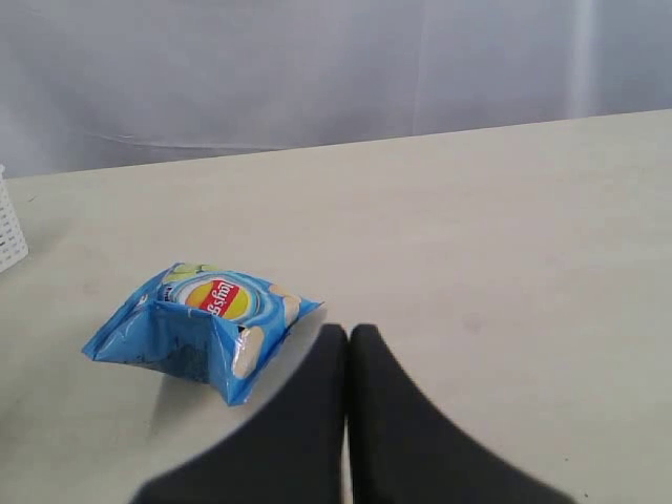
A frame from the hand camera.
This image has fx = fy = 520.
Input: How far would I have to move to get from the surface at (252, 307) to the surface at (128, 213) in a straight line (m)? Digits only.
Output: 0.303
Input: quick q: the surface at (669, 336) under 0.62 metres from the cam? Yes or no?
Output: yes
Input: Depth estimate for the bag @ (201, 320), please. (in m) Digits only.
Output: 0.308
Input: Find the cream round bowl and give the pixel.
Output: can't see any cream round bowl
